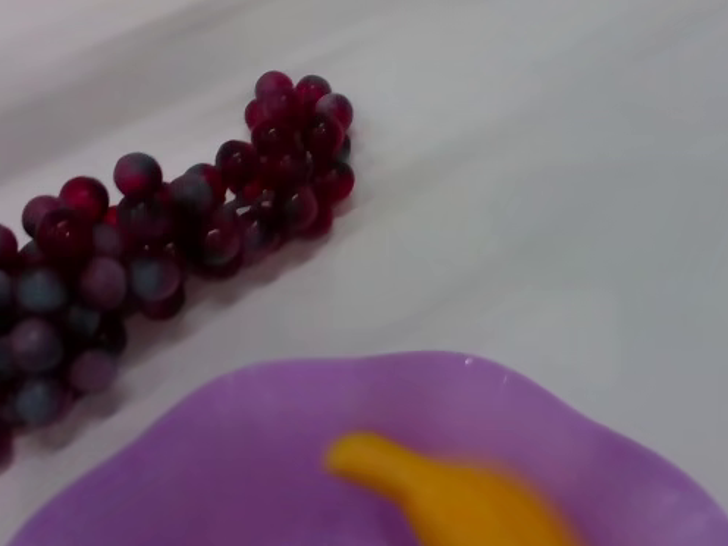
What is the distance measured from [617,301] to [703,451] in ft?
0.213

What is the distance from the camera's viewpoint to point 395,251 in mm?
357

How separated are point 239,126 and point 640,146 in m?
0.179

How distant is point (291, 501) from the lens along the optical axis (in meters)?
0.283

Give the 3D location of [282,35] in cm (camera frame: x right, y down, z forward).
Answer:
(-4.1, -11.9, 44.6)

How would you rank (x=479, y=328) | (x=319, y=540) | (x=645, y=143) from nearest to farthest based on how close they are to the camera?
(x=319, y=540) < (x=479, y=328) < (x=645, y=143)

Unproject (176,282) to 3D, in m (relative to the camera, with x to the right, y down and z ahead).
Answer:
(-0.066, 0.003, 0.317)

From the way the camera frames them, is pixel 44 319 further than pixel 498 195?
No

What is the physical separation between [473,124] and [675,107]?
0.093m

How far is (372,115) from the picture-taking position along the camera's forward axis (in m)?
0.408

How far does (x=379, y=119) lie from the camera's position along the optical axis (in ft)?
1.331

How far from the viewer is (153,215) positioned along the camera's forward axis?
0.307 metres

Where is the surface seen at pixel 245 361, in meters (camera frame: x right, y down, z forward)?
(-0.043, 0.032, 0.325)

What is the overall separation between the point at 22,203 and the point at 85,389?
4.36 inches

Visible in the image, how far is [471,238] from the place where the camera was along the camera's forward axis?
0.360m

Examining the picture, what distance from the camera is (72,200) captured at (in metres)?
0.306

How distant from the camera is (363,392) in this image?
286mm

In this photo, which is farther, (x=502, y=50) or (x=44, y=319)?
(x=502, y=50)

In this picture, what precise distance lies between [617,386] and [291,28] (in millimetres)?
247

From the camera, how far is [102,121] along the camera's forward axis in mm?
411

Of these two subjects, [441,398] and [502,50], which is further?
[502,50]

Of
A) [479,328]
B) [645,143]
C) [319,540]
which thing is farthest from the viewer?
[645,143]

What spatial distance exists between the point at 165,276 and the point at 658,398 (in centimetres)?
17.7
